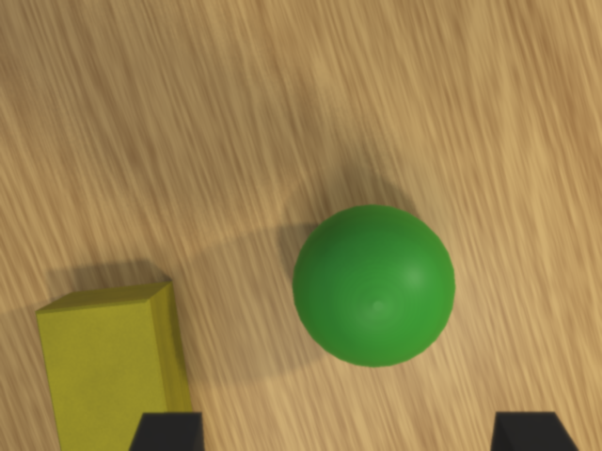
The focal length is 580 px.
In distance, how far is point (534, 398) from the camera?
0.28m

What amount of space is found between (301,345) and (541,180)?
13.6 cm

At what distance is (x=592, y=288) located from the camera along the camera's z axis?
0.874 ft

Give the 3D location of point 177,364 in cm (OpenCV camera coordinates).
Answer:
(-5.8, 6.5, 27.1)

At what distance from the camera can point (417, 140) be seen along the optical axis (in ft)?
0.86

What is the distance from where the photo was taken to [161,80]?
0.878ft

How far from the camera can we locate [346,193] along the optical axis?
26.8cm

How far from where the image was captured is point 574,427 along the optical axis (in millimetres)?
275

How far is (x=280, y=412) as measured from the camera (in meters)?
0.28

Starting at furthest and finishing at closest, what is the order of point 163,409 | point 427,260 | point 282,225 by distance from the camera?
point 282,225 → point 163,409 → point 427,260

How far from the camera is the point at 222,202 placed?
0.27m

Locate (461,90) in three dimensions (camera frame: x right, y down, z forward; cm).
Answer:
(7.2, -6.1, 25.9)

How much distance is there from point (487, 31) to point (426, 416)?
18.2cm

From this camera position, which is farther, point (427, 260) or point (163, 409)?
point (163, 409)

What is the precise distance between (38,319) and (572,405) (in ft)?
0.81

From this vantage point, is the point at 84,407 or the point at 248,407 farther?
the point at 248,407
